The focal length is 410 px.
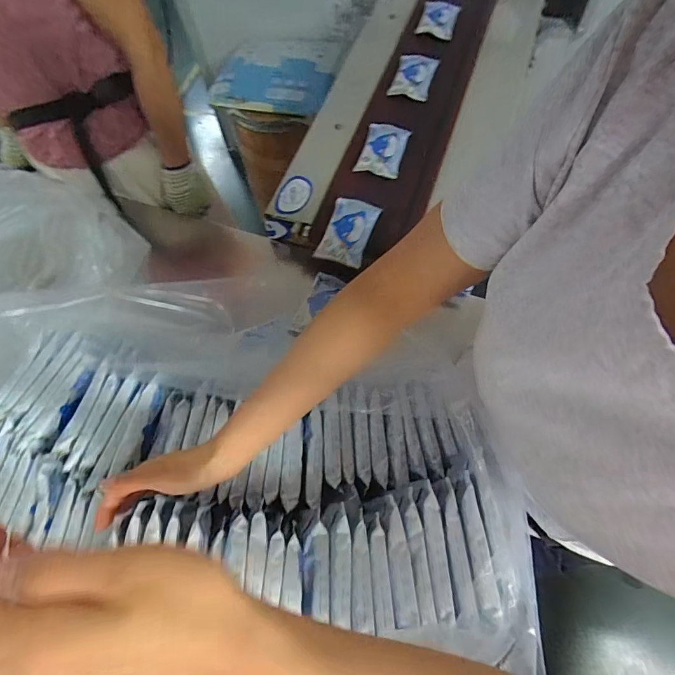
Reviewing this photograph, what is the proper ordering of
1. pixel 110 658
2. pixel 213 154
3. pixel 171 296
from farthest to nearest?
pixel 213 154
pixel 171 296
pixel 110 658

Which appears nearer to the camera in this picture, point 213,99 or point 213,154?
point 213,99

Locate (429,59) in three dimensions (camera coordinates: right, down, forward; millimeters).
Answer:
(226, -681, 997)

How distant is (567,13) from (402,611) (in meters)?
1.577

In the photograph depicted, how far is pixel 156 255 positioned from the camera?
111.4 centimetres

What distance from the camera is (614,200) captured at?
0.679 ft

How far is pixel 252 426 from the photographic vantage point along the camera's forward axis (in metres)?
0.388

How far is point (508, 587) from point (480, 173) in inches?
13.40

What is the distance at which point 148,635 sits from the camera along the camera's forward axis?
159 millimetres

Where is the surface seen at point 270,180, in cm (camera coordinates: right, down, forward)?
(-26.2, -61.5, 159.2)

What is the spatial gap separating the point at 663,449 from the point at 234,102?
1.531 metres

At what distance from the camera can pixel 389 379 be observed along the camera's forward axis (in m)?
0.489

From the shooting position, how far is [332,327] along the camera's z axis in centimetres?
38.4

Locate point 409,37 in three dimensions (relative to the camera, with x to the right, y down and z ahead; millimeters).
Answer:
(181, -757, 1029)

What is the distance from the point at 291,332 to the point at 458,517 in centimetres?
47.1

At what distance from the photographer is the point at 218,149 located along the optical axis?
2.159 m

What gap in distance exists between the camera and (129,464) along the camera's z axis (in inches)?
18.94

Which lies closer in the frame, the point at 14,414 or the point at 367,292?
the point at 367,292

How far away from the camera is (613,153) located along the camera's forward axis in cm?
20.4

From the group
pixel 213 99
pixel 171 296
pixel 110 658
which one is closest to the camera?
pixel 110 658

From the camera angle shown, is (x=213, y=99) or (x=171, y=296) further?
(x=213, y=99)

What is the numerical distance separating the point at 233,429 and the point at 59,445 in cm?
24.9

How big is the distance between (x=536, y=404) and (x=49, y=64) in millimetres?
875
